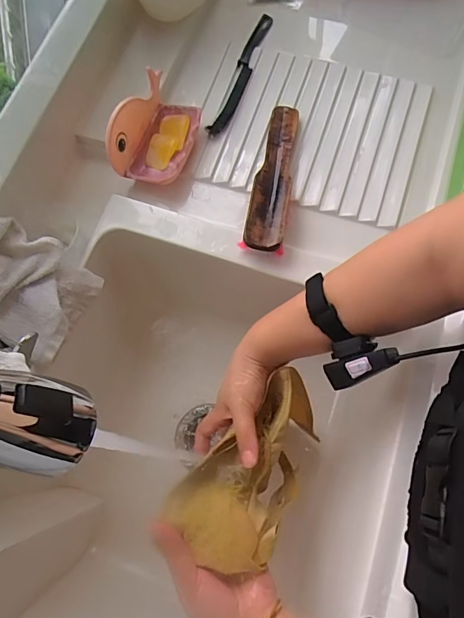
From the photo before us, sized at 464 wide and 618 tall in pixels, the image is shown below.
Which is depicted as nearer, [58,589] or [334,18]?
[58,589]

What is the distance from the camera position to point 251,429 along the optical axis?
45.3 cm

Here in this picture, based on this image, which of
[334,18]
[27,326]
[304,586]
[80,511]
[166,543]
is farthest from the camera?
[334,18]

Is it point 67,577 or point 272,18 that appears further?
point 272,18

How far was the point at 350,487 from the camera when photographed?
0.591m

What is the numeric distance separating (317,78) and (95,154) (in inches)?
13.82

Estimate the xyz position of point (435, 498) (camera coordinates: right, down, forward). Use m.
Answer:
(0.164, 0.152, 0.336)

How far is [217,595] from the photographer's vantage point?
1.222 feet

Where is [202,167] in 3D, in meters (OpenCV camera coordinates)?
(-0.041, -0.197, 0.581)

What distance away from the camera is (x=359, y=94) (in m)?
0.644

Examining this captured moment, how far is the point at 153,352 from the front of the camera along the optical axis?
0.695 m

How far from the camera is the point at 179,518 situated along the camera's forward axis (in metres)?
0.411

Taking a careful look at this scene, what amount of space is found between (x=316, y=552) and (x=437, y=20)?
83.3cm

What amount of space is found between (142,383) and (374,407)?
1.211 ft

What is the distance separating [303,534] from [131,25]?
774mm

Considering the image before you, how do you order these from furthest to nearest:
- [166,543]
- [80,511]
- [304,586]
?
[80,511], [304,586], [166,543]

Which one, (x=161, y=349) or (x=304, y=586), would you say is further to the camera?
(x=161, y=349)

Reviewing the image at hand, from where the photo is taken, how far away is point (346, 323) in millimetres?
410

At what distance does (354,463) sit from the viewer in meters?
0.600

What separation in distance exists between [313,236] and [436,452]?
28.5cm

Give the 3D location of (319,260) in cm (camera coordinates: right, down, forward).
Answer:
(10.8, -6.0, 51.6)

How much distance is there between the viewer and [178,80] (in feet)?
2.347

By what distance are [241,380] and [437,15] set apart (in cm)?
67.4
